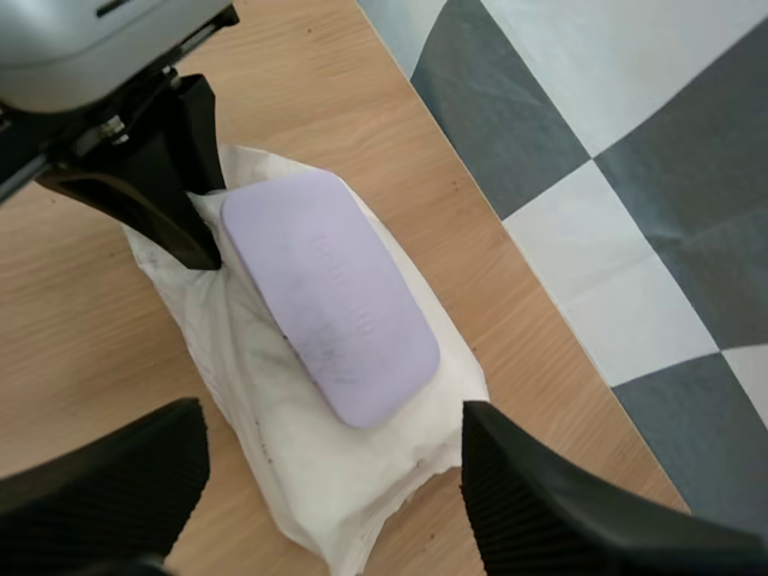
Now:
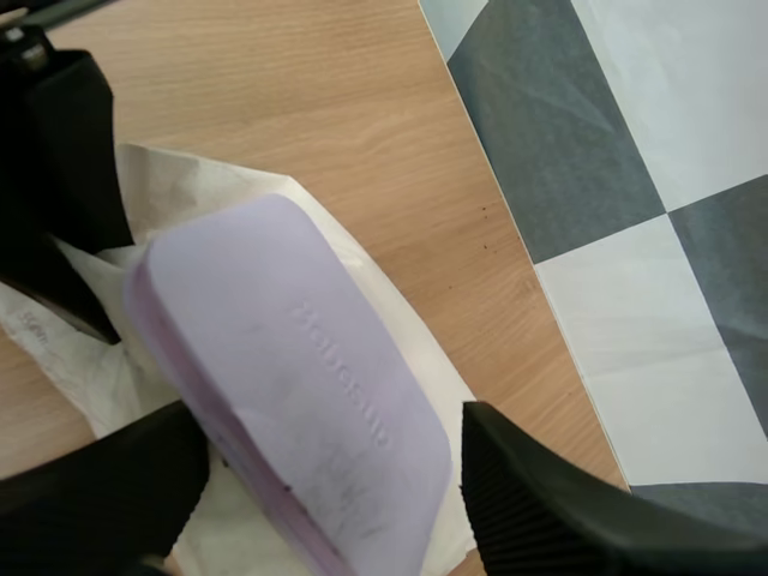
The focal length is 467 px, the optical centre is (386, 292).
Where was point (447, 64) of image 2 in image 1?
[409, 77]
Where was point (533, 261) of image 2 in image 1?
[500, 218]
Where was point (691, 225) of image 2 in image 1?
[611, 164]
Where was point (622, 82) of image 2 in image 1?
[539, 67]
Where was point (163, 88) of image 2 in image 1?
hidden
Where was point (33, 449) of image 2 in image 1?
[152, 376]
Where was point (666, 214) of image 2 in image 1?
[591, 159]
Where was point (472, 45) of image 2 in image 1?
[425, 59]
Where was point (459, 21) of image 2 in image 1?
[411, 43]
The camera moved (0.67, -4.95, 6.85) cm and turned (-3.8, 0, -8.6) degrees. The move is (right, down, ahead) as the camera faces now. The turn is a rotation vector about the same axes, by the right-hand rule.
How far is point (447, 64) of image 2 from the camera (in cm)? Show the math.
Same point in image 1: (409, 77)
Lens distortion: small
Corrected for the turn = (409, 77) rotated by (3.8, 0, 8.6) degrees = (445, 44)
Disparity in y = 44 - 64 = -20 px
Pixels from centre = 44 - 292 = -248 px
Depth = (focal length * move down - pixels from centre * move ahead) / disparity = (467 * (-4.95) - (-248) * 6.85) / (-20) = (-2311.65 - (-1698.8)) / (-20) = -612.85 / (-20) = 30.6 cm
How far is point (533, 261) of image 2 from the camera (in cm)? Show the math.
Same point in image 1: (500, 218)
Lens distortion: small
Corrected for the turn = (500, 218) rotated by (3.8, 0, 8.6) degrees = (514, 204)
Disparity in y = 204 - 261 = -57 px
Pixels from centre = 204 - 292 = -88 px
Depth = (focal length * move down - pixels from centre * move ahead) / disparity = (467 * (-4.95) - (-88) * 6.85) / (-57) = (-2311.65 - (-602.8)) / (-57) = -1708.85 / (-57) = 30.0 cm
